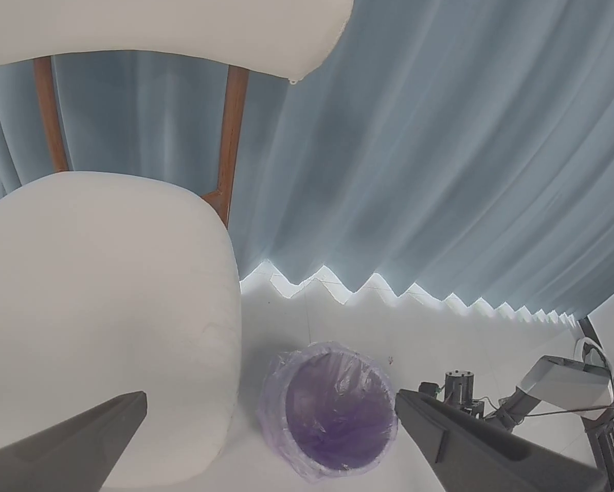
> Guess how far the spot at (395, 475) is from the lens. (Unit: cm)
54.5 cm
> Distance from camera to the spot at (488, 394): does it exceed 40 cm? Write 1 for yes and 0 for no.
1
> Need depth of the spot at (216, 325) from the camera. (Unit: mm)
232 mm
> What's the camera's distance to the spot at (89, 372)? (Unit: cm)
16.1 cm
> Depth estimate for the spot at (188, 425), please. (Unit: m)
0.167 m
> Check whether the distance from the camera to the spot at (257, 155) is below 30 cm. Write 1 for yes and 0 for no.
0
